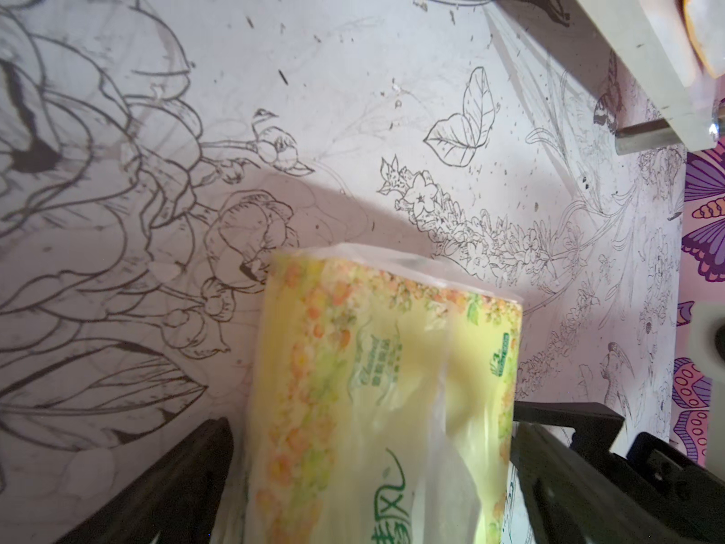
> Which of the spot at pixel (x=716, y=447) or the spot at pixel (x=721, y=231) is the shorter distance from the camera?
the spot at pixel (x=716, y=447)
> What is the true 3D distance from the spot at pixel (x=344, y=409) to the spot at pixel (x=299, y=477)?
1.9 centimetres
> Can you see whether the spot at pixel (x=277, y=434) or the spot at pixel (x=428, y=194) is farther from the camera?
the spot at pixel (x=428, y=194)
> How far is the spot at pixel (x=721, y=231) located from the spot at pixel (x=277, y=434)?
72.0 centimetres
